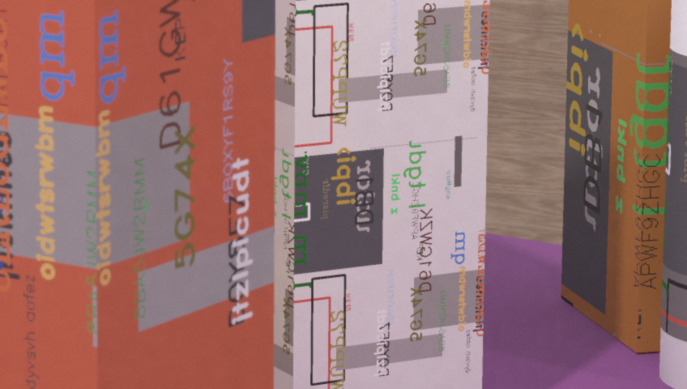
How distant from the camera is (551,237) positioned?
3305mm

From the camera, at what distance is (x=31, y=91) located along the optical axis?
1.629ft

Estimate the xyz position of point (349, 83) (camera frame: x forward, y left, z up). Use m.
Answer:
(0.810, -0.002, 0.029)

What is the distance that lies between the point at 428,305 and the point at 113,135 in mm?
347

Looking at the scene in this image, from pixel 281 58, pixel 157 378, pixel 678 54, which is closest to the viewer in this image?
pixel 157 378

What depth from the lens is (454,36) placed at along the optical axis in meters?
0.82

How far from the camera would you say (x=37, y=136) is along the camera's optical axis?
49.7 cm

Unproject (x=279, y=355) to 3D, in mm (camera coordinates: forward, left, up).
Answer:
(825, 17, -42)

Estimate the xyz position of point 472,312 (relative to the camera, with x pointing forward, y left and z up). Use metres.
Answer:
(0.843, -0.035, -0.032)

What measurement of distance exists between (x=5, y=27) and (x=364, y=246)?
333 mm

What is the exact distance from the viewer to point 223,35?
1.699 ft

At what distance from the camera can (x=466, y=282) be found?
840mm

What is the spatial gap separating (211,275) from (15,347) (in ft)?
0.12

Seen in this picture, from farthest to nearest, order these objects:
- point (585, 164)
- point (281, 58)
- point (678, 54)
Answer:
point (585, 164)
point (678, 54)
point (281, 58)

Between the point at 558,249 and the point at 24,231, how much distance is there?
0.57m

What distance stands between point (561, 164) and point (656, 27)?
2.38 metres

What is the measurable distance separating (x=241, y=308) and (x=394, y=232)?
11.59 inches

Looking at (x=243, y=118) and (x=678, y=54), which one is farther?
(x=678, y=54)

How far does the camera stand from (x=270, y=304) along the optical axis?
1.775ft

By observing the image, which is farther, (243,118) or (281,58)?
(281,58)

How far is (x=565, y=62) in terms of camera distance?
3260 millimetres

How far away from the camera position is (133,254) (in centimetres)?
50.4
